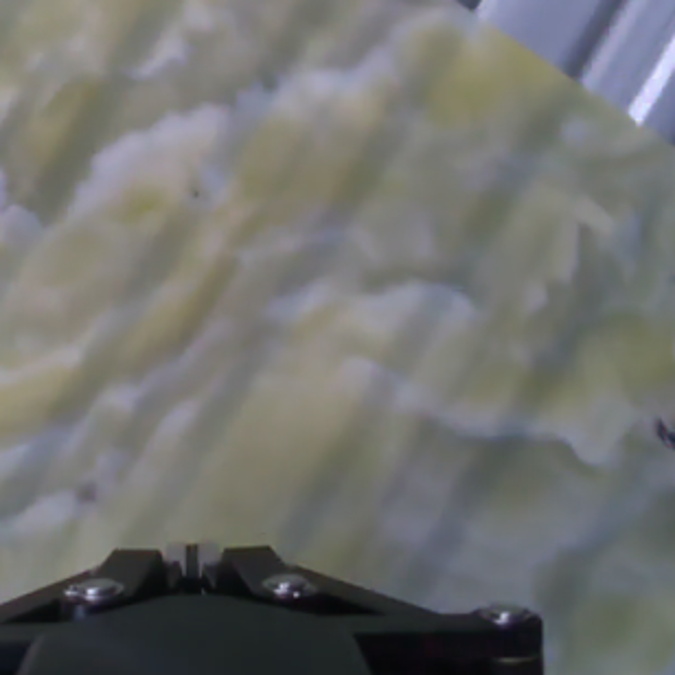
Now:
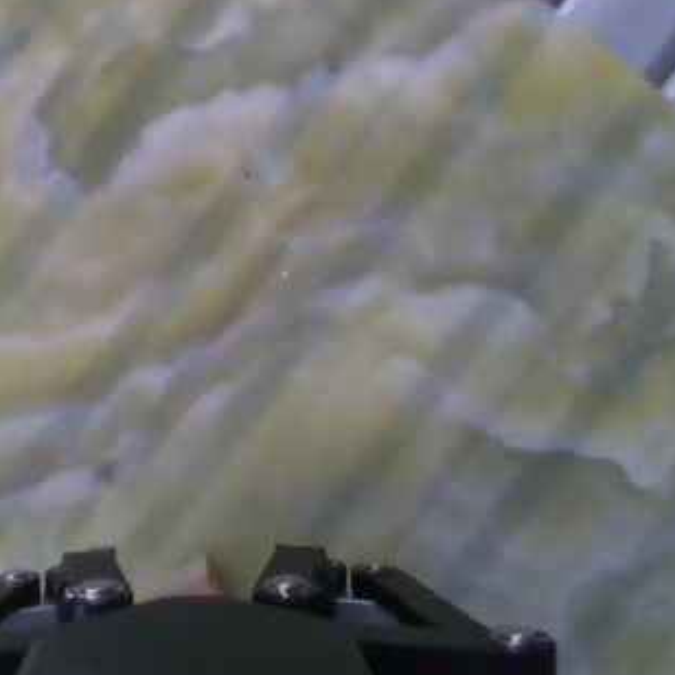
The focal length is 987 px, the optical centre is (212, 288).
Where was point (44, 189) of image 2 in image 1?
[4, 224]
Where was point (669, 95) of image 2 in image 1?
[586, 84]
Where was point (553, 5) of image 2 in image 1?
[469, 8]
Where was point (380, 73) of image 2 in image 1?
[313, 86]
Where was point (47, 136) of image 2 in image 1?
[2, 173]
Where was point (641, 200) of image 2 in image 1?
[567, 189]
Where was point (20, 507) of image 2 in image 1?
[7, 528]
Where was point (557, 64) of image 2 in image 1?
[479, 68]
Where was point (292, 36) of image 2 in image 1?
[227, 61]
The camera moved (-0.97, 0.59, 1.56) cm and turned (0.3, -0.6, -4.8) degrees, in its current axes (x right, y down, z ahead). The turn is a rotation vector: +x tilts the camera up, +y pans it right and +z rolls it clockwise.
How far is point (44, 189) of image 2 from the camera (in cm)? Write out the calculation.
Match in image 1: (4, 224)
Lens distortion: small
Without the rotation = (4, 224) rotated by (-0.3, 0.6, 4.8) degrees = (21, 213)
Disparity in y = 213 − 189 = 24 px
Pixels from centre = 213 − 288 = -75 px
Depth = (focal length × move down − pixels from centre × move ahead) ÷ disparity = (987 × 0.59 − (-75) × 1.56) ÷ 24 = (582.33 − (-117)) ÷ 24 = 699.33 ÷ 24 = 29.1 cm
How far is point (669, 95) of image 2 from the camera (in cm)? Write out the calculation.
Match in image 1: (586, 84)
Lens distortion: small
Without the rotation = (586, 84) rotated by (-0.3, 0.6, 4.8) degrees = (613, 121)
Disparity in x = 613 − 669 = -56 px
Pixels from centre = 613 − 212 = 401 px
Depth = (focal length × move right − pixels from centre × move ahead) ÷ disparity = (987 × (-0.97) − 401 × 1.56) ÷ (-56) = (-957.39 − 625.56) ÷ (-56) = -1582.95 ÷ (-56) = 28.3 cm
